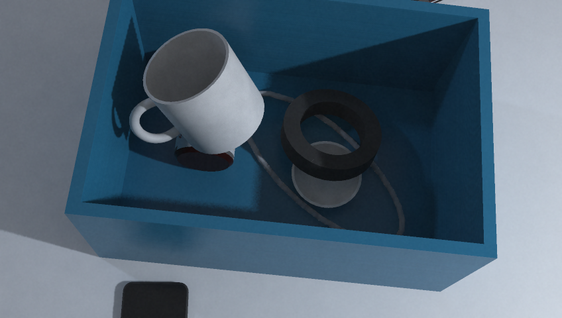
**Question:** Which object lies further away from the lens, the mug at x=209, y=110 or the spot at x=170, y=282?
A) the spot at x=170, y=282 B) the mug at x=209, y=110
**Answer:** A) the spot at x=170, y=282

**Question:** Looking at this photo, what's the depth of the spot at x=238, y=140?
A) 372 mm B) 1207 mm C) 2175 mm D) 670 mm
**Answer:** D) 670 mm

**Question:** Does the spot at x=427, y=285 fall at a range of less than 300 mm from the camera?
A) No B) Yes
**Answer:** A) No

**Question:** Can you tell how far the spot at x=342, y=242 is from the camera?
A) 586 mm B) 900 mm
**Answer:** A) 586 mm

**Question:** Is the spot at x=89, y=99 nearer than 940 mm to the camera or not?
A) No B) Yes
**Answer:** B) Yes

**Question:** Say the depth of the spot at x=200, y=154.
A) 717 mm B) 349 mm
**Answer:** A) 717 mm

